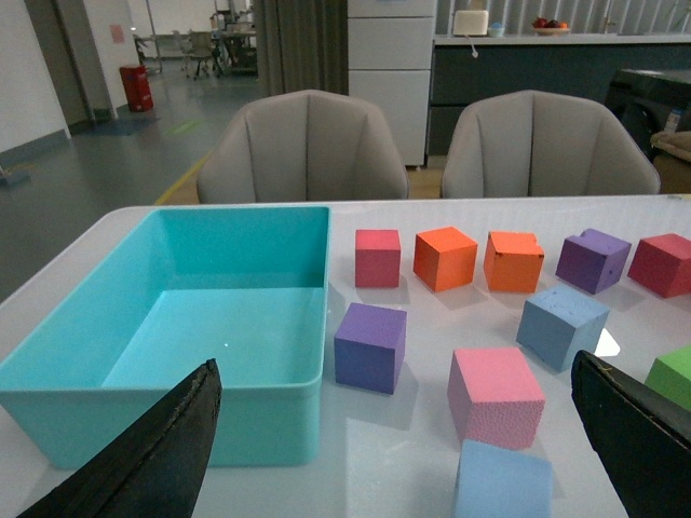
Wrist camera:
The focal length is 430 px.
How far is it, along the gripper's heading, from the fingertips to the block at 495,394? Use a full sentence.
The approach depth from the fingertips to the block at 495,394 is about 6.4 inches.
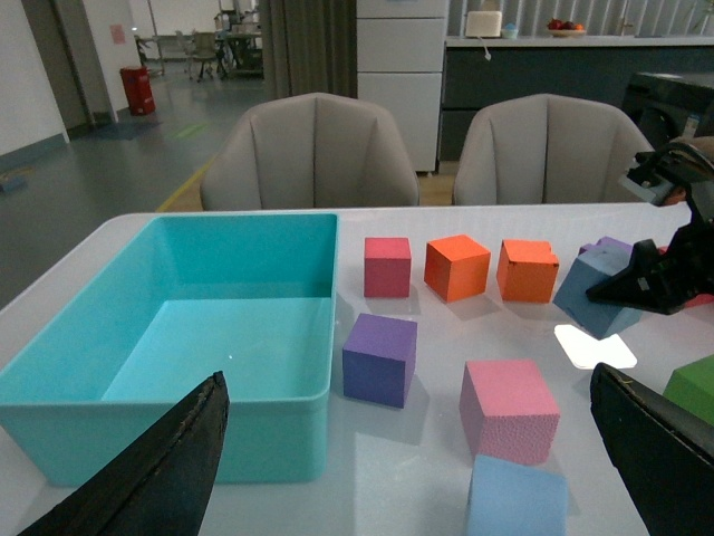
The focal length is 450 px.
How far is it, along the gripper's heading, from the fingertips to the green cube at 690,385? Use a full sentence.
The approach depth from the fingertips to the green cube at 690,385 is about 7.5 inches.
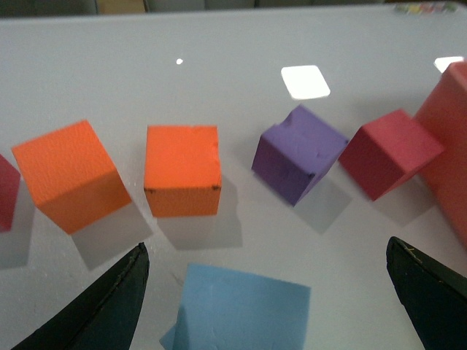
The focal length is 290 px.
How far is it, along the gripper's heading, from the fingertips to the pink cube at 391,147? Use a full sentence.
The approach depth from the fingertips to the pink cube at 391,147 is about 6.5 inches.
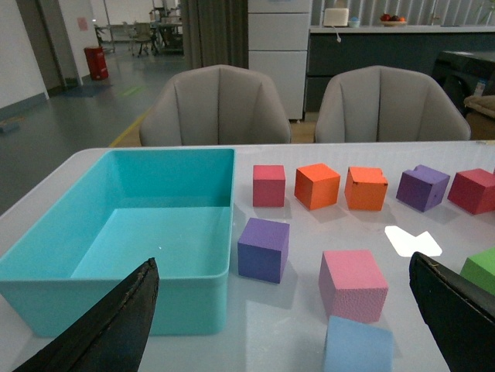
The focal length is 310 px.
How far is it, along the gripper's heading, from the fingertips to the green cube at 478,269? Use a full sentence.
The approach depth from the fingertips to the green cube at 478,269 is about 7.4 inches.
